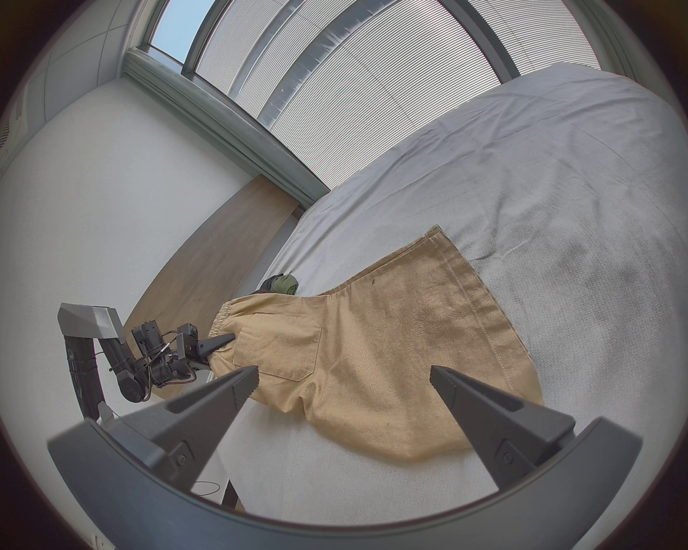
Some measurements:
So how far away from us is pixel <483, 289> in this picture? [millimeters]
approximately 165mm
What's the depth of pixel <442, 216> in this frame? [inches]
approximately 11.0in
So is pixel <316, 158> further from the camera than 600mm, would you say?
yep
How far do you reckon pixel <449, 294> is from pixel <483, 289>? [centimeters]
approximately 3.8cm
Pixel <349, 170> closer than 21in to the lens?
nope
